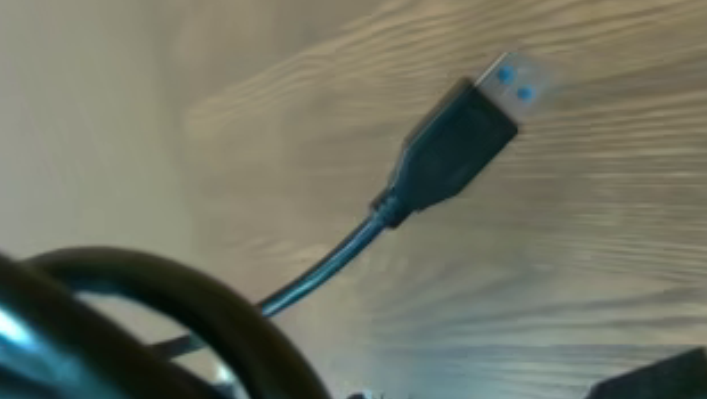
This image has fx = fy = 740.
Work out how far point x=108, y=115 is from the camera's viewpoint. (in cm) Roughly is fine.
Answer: about 102 centimeters
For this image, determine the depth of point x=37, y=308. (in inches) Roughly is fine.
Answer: about 3 inches
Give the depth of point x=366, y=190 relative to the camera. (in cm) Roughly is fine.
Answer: about 54 centimeters
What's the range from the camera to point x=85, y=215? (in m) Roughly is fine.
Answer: about 1.00 meters
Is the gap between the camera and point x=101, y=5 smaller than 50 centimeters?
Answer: no
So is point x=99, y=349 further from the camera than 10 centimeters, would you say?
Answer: no
